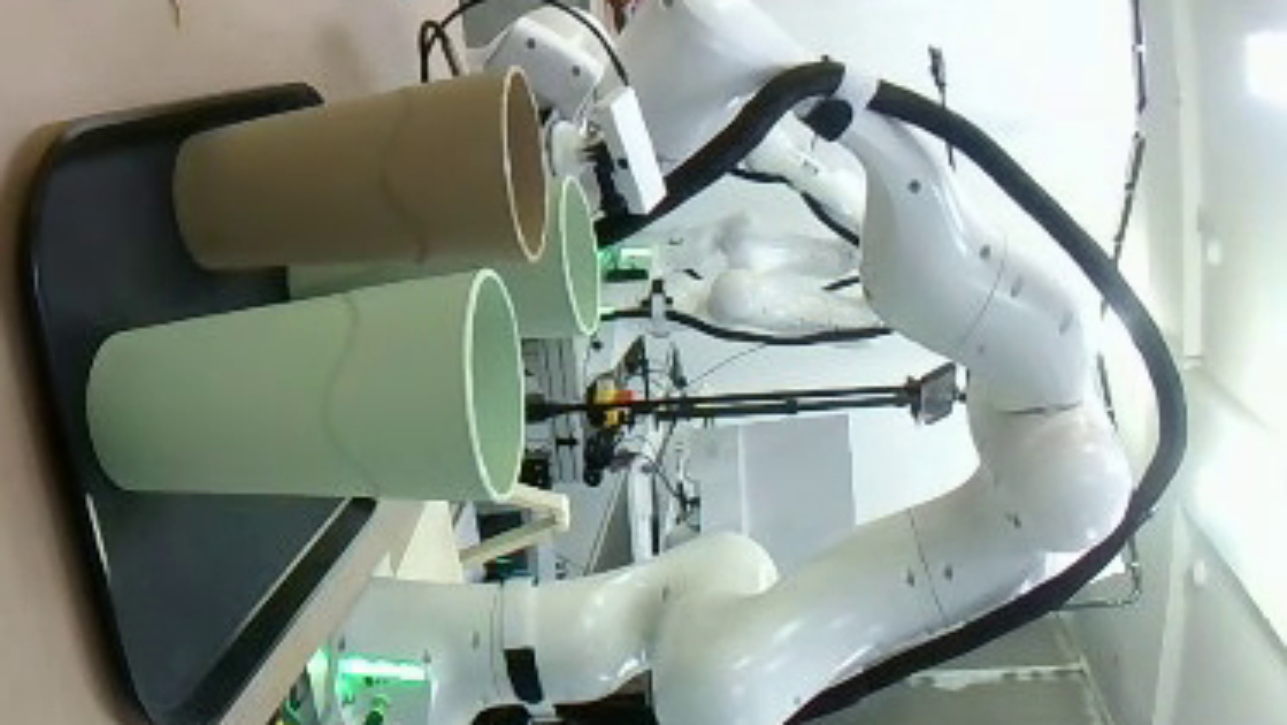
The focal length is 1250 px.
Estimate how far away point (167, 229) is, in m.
0.53
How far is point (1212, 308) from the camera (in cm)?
329.2
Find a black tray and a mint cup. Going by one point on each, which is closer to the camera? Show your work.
Black tray: pixel (201, 578), depth ≈ 59.6 cm
Mint cup: pixel (384, 388), depth ≈ 41.6 cm
Comparison: 41.6 < 59.6
Answer: mint cup
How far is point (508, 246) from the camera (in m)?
0.49
